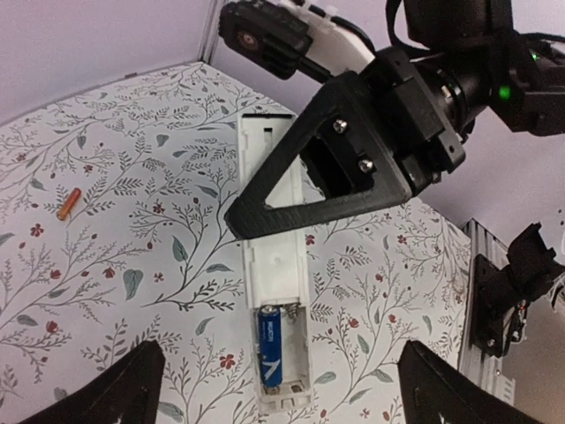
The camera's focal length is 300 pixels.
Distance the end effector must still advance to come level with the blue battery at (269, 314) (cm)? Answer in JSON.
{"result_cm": 3}
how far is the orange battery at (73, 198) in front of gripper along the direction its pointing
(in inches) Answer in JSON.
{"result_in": 8}
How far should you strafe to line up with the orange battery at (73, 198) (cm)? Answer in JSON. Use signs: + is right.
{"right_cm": -23}
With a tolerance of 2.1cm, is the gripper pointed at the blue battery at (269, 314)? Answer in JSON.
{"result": true}
